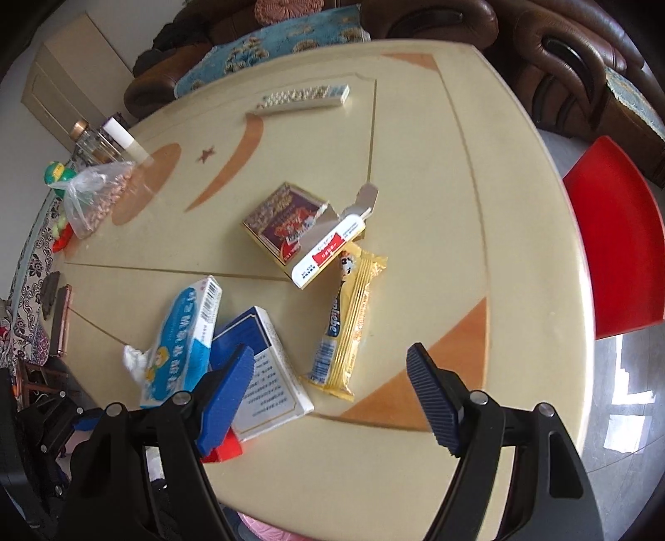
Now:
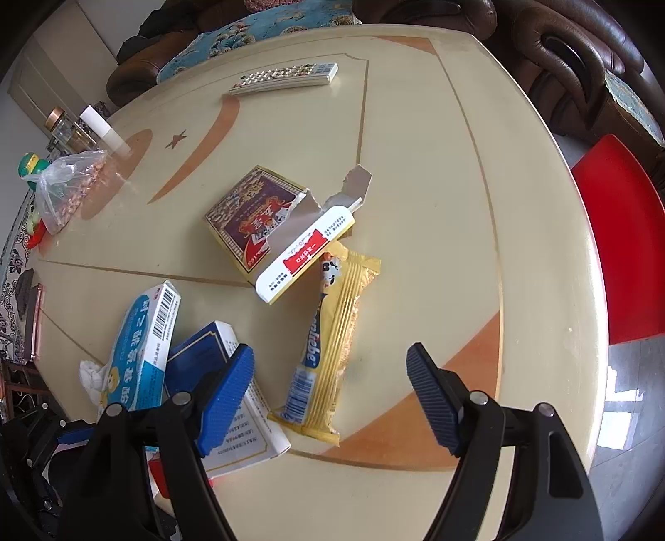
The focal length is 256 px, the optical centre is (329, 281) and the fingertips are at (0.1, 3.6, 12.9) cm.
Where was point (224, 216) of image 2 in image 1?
[260, 223]
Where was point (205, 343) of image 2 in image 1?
[245, 324]
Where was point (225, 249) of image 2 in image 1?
[263, 249]
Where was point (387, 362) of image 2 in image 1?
[392, 337]
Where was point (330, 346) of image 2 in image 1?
[347, 321]
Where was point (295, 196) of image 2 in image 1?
[319, 207]
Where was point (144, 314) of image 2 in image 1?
[191, 302]
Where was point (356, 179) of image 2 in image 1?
[367, 193]
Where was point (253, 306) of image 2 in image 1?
[285, 293]
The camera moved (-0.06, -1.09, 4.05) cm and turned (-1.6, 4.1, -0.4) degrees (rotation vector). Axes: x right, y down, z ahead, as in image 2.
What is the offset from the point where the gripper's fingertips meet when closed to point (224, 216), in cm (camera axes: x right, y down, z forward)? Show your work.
In image 1: (260, 223)
Lens distortion: too large to triangulate
Depth by eye ≈ 15.8 cm
Right of the camera ≈ -7.1 cm
Down from the camera ≈ -4.4 cm
Offset = (right, down, depth) - fingertips = (-7.1, -4.4, 15.8) - (0.1, 3.6, 12.9) = (-7.2, -8.0, 2.9) cm
Is that point where the fingertips would close? no
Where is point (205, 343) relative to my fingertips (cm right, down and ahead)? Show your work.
In image 1: (245, 324)
Lens distortion: too large to triangulate
Depth by eye ≈ 13.6 cm
Right of the camera ≈ -7.4 cm
Down from the camera ≈ 3.7 cm
Offset = (right, down, depth) - fingertips = (-7.4, 3.7, 13.6) - (0.1, 3.6, 12.9) = (-7.5, 0.1, 0.7) cm
Is that point where the fingertips would close? no
